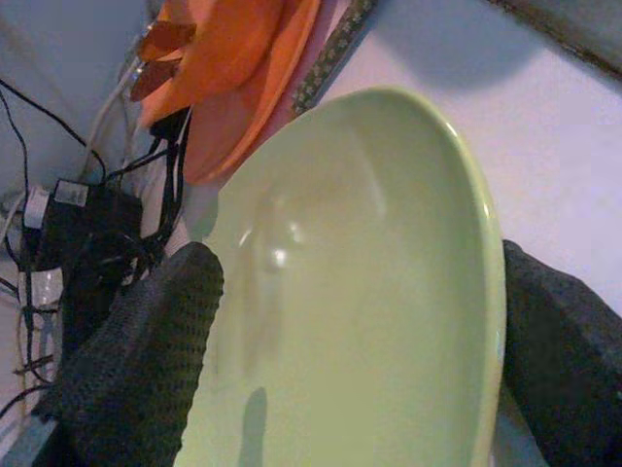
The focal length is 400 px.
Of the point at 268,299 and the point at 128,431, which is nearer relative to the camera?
the point at 128,431

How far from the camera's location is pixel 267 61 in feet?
0.815

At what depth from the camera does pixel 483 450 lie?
0.070 metres

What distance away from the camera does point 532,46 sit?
0.342 ft

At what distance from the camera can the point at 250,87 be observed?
0.263 m

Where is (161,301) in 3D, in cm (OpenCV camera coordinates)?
(-2.8, 1.1, 7.3)

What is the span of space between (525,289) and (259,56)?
0.753 feet

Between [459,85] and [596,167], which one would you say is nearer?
[596,167]

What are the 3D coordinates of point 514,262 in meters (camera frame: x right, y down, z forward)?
(0.040, 0.004, 0.077)

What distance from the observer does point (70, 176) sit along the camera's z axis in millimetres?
525

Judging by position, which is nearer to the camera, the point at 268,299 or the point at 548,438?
the point at 548,438

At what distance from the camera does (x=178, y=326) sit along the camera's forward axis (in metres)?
0.077

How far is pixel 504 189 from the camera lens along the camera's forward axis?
0.104m

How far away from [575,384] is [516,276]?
0.81 inches

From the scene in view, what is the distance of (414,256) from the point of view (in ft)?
0.358

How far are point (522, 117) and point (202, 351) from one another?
0.101 m

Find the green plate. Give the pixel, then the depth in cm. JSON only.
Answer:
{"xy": [360, 292], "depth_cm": 12.9}
